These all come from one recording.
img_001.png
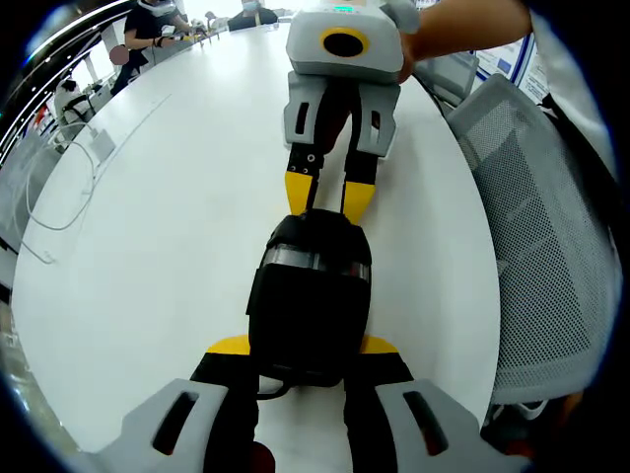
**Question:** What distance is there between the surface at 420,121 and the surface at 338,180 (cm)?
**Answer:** About 21 cm

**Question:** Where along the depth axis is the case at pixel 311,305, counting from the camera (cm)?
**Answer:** About 6 cm

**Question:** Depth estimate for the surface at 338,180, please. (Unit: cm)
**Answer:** About 20 cm

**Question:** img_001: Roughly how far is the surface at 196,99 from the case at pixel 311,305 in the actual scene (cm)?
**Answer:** About 44 cm

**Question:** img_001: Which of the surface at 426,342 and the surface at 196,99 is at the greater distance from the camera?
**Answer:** The surface at 196,99

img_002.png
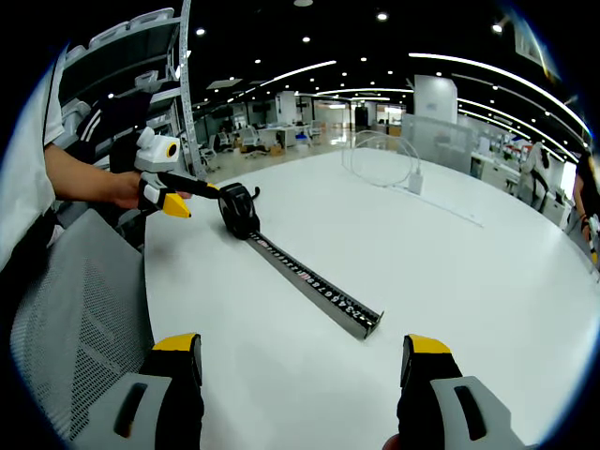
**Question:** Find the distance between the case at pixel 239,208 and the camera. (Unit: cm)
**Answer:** About 31 cm

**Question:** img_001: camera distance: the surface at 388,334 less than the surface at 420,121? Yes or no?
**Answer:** Yes

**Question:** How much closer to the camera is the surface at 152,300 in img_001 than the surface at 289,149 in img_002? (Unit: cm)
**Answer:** 456 cm

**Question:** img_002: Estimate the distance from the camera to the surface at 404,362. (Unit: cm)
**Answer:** About 8 cm

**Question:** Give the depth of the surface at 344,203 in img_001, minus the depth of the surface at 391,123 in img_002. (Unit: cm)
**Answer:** -472 cm

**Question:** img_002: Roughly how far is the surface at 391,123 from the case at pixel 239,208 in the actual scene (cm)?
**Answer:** About 637 cm

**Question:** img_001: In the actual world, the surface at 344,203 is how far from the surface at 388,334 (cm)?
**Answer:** About 11 cm

